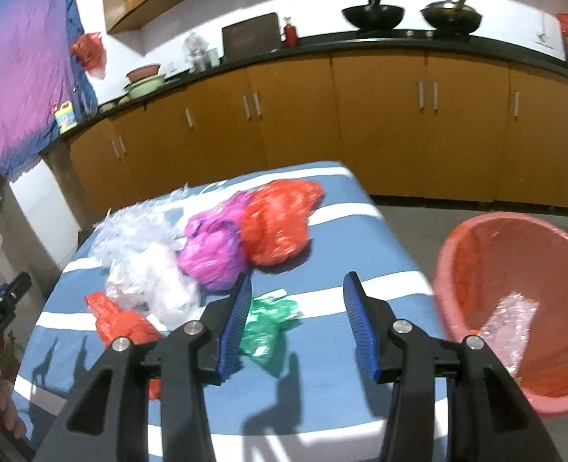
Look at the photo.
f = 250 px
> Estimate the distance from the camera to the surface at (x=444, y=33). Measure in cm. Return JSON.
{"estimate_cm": 70.8}
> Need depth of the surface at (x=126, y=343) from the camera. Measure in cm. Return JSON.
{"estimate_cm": 6.6}
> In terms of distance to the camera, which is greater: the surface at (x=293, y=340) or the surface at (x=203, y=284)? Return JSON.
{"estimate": "surface at (x=203, y=284)"}
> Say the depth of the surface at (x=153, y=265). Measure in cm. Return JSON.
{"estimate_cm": 25.3}
